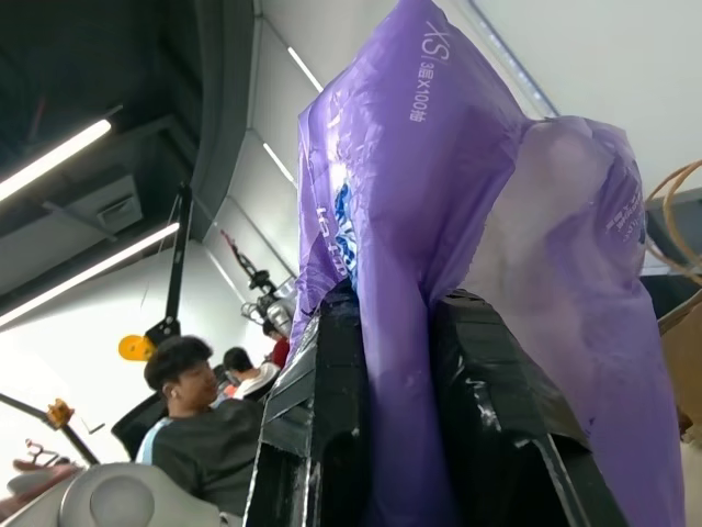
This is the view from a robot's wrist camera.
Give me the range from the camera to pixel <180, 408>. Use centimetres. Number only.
119.3
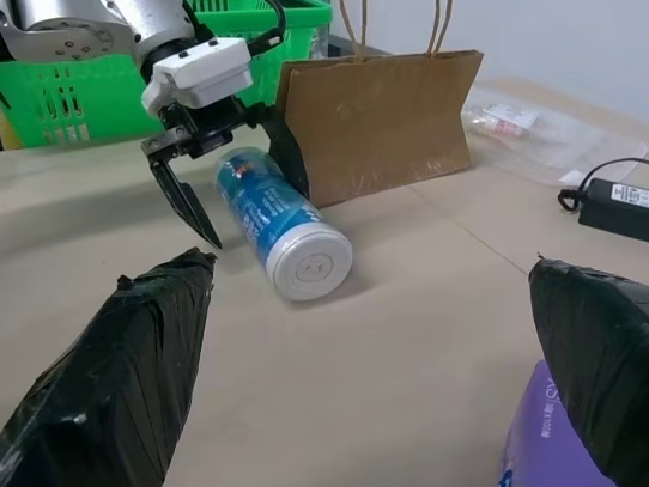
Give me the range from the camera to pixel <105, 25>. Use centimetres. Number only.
28.1
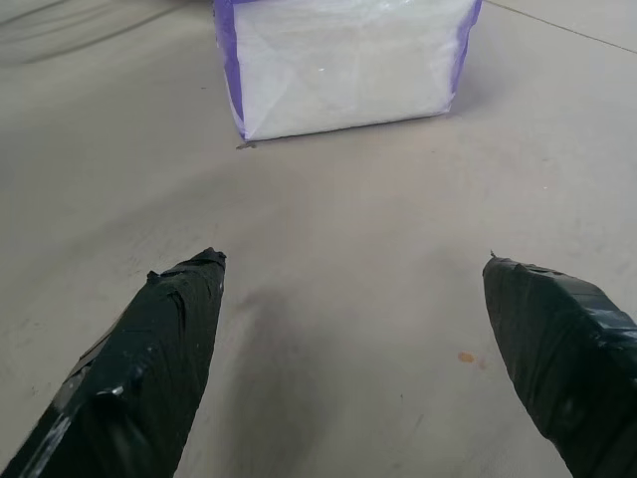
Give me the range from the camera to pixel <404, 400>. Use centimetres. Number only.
10.3
